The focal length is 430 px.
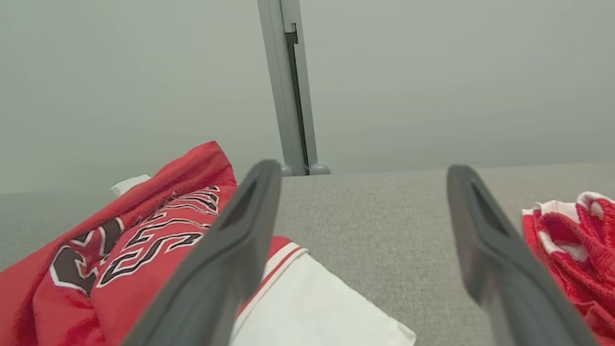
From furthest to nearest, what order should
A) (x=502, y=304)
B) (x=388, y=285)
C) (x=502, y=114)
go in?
(x=502, y=114) > (x=388, y=285) > (x=502, y=304)

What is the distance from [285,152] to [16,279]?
51.1 centimetres

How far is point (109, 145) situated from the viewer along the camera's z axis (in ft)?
2.81

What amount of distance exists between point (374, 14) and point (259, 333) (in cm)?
53.4

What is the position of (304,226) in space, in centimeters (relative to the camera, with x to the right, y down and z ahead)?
(-0.2, 4.7, 39.0)

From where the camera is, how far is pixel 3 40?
79.4 cm

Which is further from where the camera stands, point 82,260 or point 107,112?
point 107,112

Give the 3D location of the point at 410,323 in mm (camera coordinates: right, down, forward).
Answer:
(66, 97, 270)

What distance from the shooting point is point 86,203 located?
1.678 feet

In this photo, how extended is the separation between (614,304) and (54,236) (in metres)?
0.47

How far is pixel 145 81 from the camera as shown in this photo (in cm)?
78.3

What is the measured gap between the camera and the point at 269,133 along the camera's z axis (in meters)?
0.79

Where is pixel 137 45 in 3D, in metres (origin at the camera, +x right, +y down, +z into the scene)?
(-0.288, -0.219, 0.754)

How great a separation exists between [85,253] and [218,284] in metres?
0.29

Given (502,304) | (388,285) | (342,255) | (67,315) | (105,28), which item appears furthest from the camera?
(105,28)

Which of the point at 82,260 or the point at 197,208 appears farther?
the point at 197,208

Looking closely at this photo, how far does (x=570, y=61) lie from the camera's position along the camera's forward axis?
61.9cm

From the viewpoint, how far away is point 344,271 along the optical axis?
32.5cm

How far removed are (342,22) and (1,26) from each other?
595 mm

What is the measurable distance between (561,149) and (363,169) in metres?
0.35

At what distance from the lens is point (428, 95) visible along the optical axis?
0.70 m

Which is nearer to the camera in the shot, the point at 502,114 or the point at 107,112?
the point at 502,114

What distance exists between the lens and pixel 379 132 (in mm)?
746
